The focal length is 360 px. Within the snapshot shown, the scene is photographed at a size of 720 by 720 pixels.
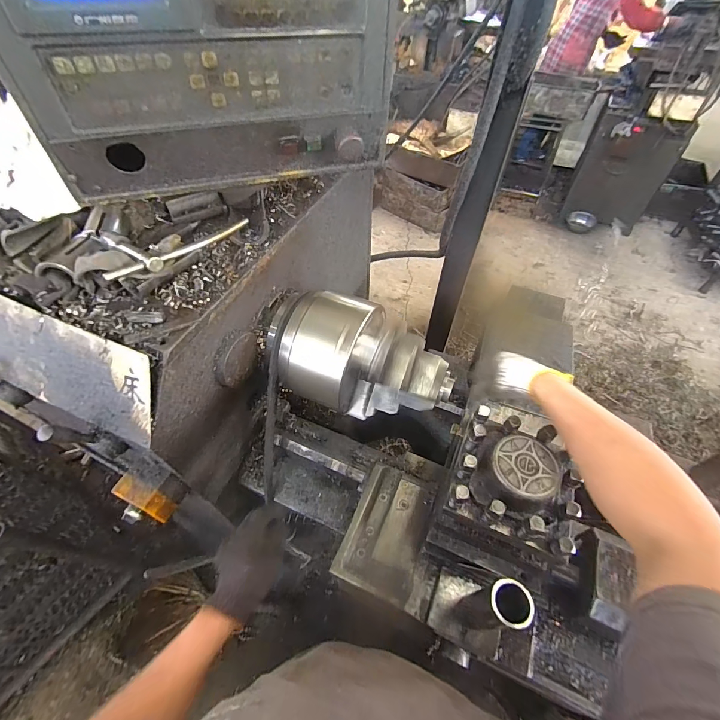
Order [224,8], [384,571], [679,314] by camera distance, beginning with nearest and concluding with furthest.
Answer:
[224,8], [384,571], [679,314]

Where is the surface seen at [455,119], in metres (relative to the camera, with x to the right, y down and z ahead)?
(0.630, -1.591, 2.372)

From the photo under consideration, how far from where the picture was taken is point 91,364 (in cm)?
47.1

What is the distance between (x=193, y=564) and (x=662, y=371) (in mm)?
2076

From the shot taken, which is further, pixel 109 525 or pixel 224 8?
pixel 109 525

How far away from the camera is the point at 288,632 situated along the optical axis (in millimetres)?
1221

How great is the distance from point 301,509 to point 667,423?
1.561 metres

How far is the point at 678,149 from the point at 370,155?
8.031 ft

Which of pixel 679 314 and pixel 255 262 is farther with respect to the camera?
pixel 679 314

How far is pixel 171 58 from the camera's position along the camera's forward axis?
0.408 metres

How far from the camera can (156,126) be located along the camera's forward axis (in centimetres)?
44.1

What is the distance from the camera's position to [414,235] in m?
2.479

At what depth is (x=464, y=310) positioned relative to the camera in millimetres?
2172

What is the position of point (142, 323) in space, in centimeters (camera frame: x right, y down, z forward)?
(-28.9, -4.9, 47.8)

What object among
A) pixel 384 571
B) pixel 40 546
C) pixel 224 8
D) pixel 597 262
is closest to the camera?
pixel 224 8

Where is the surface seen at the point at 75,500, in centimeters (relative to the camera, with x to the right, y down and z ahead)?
(-102.1, 50.5, 128.6)

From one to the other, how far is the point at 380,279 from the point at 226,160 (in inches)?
68.95

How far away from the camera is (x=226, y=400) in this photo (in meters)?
0.609

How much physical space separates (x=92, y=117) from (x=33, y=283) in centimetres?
23.4

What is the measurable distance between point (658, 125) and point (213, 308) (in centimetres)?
268.4

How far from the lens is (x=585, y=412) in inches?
15.67

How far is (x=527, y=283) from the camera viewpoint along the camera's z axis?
2207 millimetres
